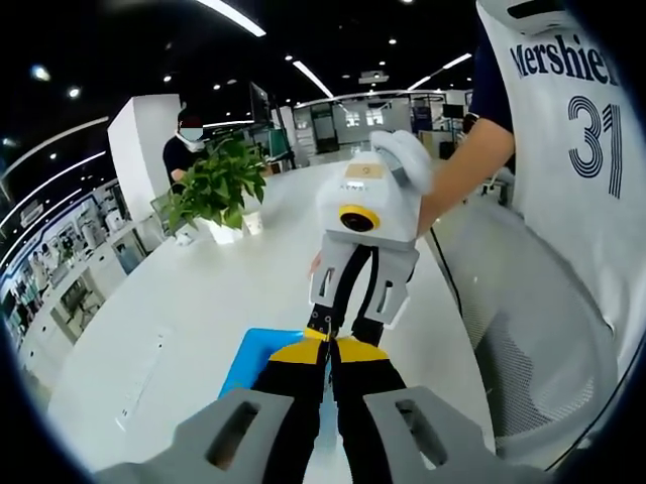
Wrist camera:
Q: Distance of pixel column 471, row 275 relative to pixel column 496, row 350, in cm?
A: 15.0 cm
Q: I'm wondering how far pixel column 429, row 102 is from pixel column 221, row 328. (Unit: cm)
A: 652.8 cm
Q: Can you tell if pixel column 221, row 328 is more than 20 cm away from the camera? (Y/N)
A: Y
Q: I need to know which is nearer the camera, pixel column 405, row 190 or pixel column 204, row 270.
A: pixel column 405, row 190
Q: I want to know how far pixel column 429, row 102 is from the camera. (Unit: cm)
A: 444.1 cm
Q: Compute the depth of pixel column 496, row 350 in camera coordinates. (Unit: cm)
A: 20.8 cm
Q: Quick one: depth of pixel column 418, row 336, in cm?
A: 28.1 cm
Q: How far does pixel column 471, row 275 lie from the point of view of this shot, in cm?
A: 32.1 cm
